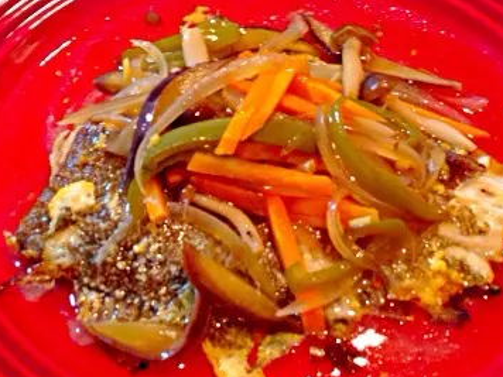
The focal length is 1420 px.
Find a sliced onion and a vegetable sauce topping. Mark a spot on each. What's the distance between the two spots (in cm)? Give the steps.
Sliced onion: pixel (194, 93), depth ~ 45.0 cm
Vegetable sauce topping: pixel (266, 196), depth ~ 44.0 cm
Difference in the image plane ~ 4.0 cm
Depth difference = 45.0 - 44.0 = 1.0 cm
Distance = sqrt(difference in the image plane**2 + depth difference**2) = sqrt(4.0**2 + 1.0**2) = 4.1 cm
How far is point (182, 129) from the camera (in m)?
0.442
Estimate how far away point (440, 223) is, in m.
0.437
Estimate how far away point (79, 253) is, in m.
0.426
